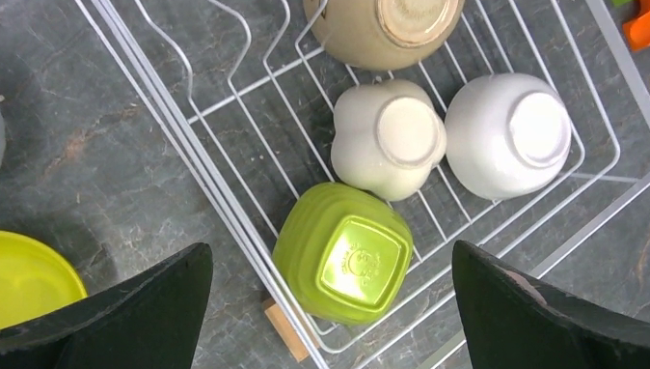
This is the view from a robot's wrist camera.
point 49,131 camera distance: 0.301 meters
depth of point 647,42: 0.438 meters
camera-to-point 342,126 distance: 0.314 meters
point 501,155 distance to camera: 0.316 meters
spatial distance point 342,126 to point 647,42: 0.371 meters
